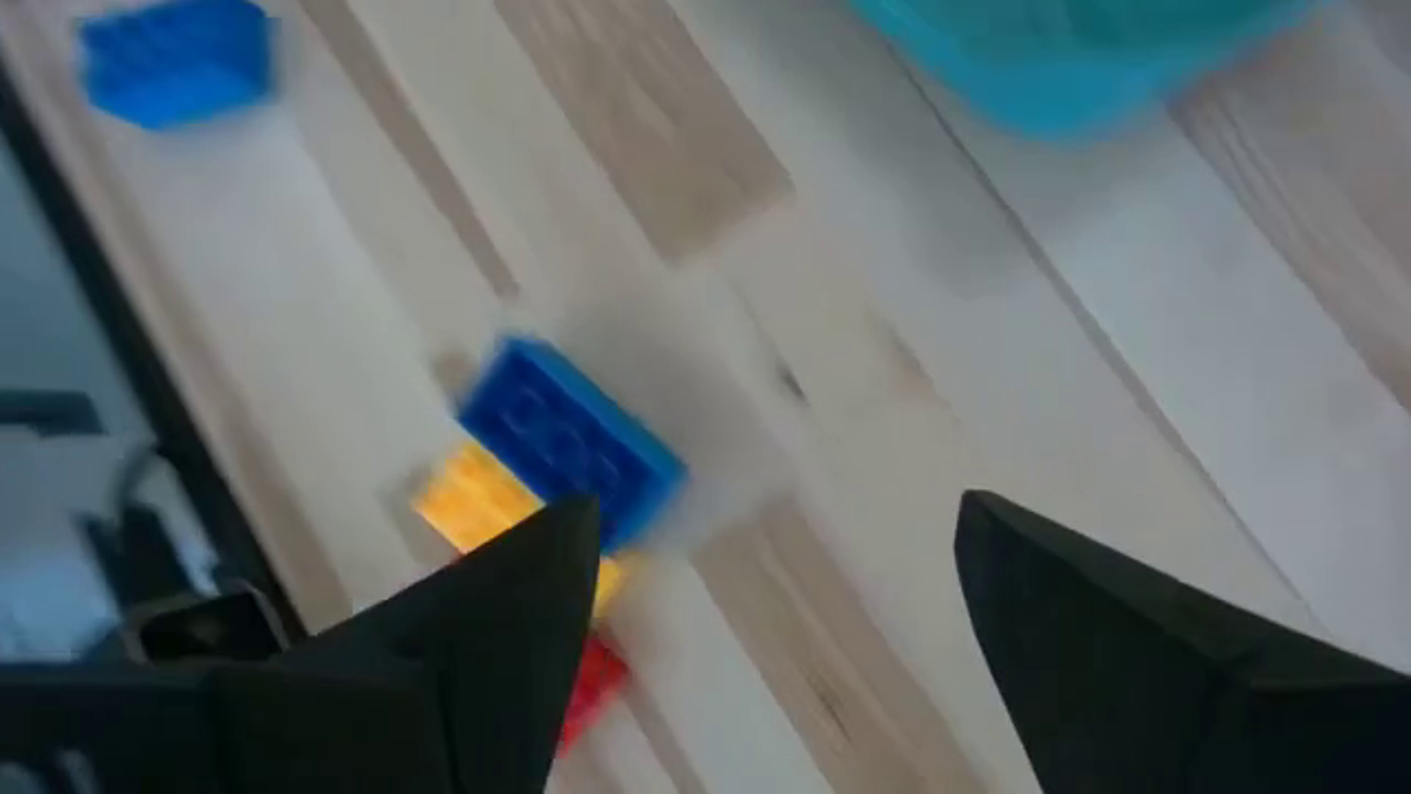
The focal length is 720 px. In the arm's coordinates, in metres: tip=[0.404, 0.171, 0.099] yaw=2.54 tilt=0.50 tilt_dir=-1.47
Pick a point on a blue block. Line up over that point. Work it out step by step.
Blue block: pixel (576, 448)
Where the gripper would land: (869, 471)
Error right in the image ≈ -0.079 m
Error up in the image ≈ 0.005 m
Image right, in the arm's axes = (cos(yaw), sin(yaw)) = (cos(2.54), sin(2.54)) = (-0.824, 0.566)
Image up, in the arm's axes = (-sin(yaw), cos(yaw)) = (-0.566, -0.824)
Move = error right × image right + error up × image up = -0.079 × (-0.824, 0.566) + 0.005 × (-0.566, -0.824) = (0.062, -0.049) m
Goal = tip + move = (0.404, 0.171) + (0.062, -0.049) = (0.466, 0.122) m
Length of the move = √(0.062² + (-0.049)²) = 0.079 m
Lined up to begin with (within 0.02 m)? 0.079 ≥ 0.02, so no
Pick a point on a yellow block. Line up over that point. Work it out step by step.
Yellow block: pixel (477, 499)
Where the gripper would land: (869, 471)
Error right in the image ≈ -0.111 m
Error up in the image ≈ -0.010 m
Image right, in the arm's axes = (cos(yaw), sin(yaw)) = (cos(2.54), sin(2.54)) = (-0.824, 0.566)
Image up, in the arm's axes = (-sin(yaw), cos(yaw)) = (-0.566, -0.824)
Move = error right × image right + error up × image up = -0.111 × (-0.824, 0.566) + (-0.010) × (-0.566, -0.824) = (0.097, -0.055) m
Goal = tip + move = (0.404, 0.171) + (0.097, -0.055) = (0.501, 0.116) m
Length of the move = √(0.097² + (-0.055)²) = 0.112 m
Lined up to begin with (within 0.02 m)? 0.112 ≥ 0.02, so no
